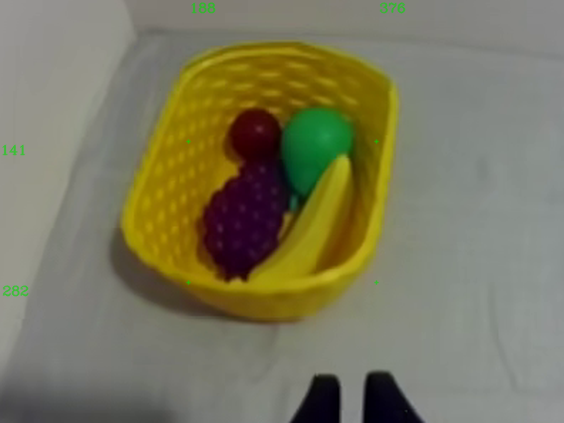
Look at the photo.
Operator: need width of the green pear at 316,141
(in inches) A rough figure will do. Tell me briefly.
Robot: Just about 3 inches.
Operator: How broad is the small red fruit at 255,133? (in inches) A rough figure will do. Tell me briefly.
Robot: 2 inches, roughly.
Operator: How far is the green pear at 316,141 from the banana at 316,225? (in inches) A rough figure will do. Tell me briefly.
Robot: About 3 inches.
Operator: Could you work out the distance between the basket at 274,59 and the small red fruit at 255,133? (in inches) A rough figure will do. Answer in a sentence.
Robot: They're about 3 inches apart.
